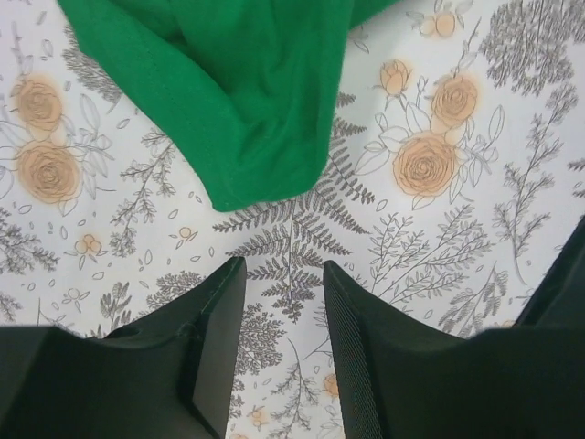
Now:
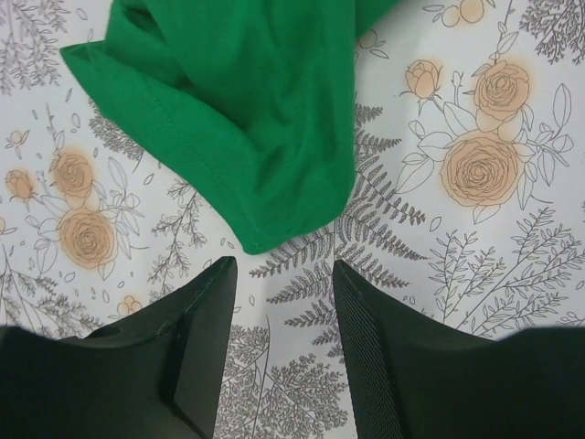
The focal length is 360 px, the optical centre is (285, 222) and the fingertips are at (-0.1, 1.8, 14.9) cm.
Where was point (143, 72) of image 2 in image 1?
[136, 18]
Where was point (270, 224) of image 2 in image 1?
[244, 190]
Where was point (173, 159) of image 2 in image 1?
[157, 113]
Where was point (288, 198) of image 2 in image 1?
[265, 170]
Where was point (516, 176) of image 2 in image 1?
[452, 175]
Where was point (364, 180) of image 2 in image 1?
[329, 158]
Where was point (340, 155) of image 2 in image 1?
[318, 140]
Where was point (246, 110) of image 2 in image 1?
[234, 75]
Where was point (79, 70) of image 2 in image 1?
[67, 1]
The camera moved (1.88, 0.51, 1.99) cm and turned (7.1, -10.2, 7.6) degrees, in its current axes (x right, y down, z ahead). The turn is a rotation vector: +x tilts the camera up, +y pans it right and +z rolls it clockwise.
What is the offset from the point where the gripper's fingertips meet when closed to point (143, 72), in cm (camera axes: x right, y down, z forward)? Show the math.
In image 1: (136, 18)
Lens distortion: small
With the camera's turn undone = (136, 18) rotated by (-7.1, 10.2, -7.6) degrees = (193, 98)
Shift in x = 193 - 143 = 50 px
Pixels from centre = 193 - 285 = -92 px
Depth = (focal length × move right - pixels from centre × move ahead) / shift = (360 × 1.88 - (-92) × 1.99) / 50 = (676.8 - (-183.08)) / 50 = 859.88 / 50 = 17.2 cm
Right of the camera = (x - centre x) × depth / focal length = (143 - 285) × 17.2 / 360 = -6.8 cm
Down from the camera = (y - centre y) × depth / focal length = (72 - 222) × 17.2 / 360 = -7.2 cm
Offset = (right, down, depth) - fingertips = (-6.8, -7.2, 17.2) - (-0.1, 1.8, 14.9) = (-6.7, -9.0, 2.3) cm
Would the fingertips close on that exact spot? no
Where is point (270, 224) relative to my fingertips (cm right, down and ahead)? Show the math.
In image 1: (244, 190)
Lens distortion: small
With the camera's turn undone = (244, 190) rotated by (-7.1, 10.2, -7.6) degrees = (307, 236)
Shift in x = 307 - 270 = 37 px
Pixels from centre = 307 - 285 = 22 px
Depth = (focal length × move right - pixels from centre × move ahead) / shift = (360 × 1.88 - 22 × 1.99) / 37 = (676.8 - 43.78) / 37 = 633.02 / 37 = 17.1 cm
Right of the camera = (x - centre x) × depth / focal length = (270 - 285) × 17.1 / 360 = -0.7 cm
Down from the camera = (y - centre y) × depth / focal length = (224 - 222) × 17.1 / 360 = 0.1 cm
Offset = (right, down, depth) - fingertips = (-0.7, 0.1, 17.1) - (-0.1, 1.8, 14.9) = (-0.6, -1.7, 2.2) cm
Would the fingertips close on that exact spot? no
